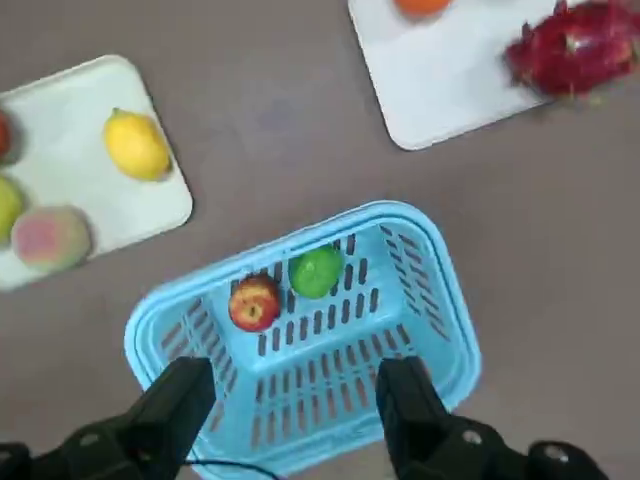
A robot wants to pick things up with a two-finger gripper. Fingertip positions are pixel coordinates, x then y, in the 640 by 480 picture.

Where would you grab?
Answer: [[34, 204], [68, 271]]

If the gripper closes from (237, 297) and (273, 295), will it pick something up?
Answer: No

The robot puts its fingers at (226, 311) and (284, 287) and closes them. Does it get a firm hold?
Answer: Yes

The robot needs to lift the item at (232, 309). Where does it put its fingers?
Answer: [[226, 301], [285, 301]]

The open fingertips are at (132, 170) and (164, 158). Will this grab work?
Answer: No

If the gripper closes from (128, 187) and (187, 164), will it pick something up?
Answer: No

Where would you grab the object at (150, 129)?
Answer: [[106, 158], [171, 133]]

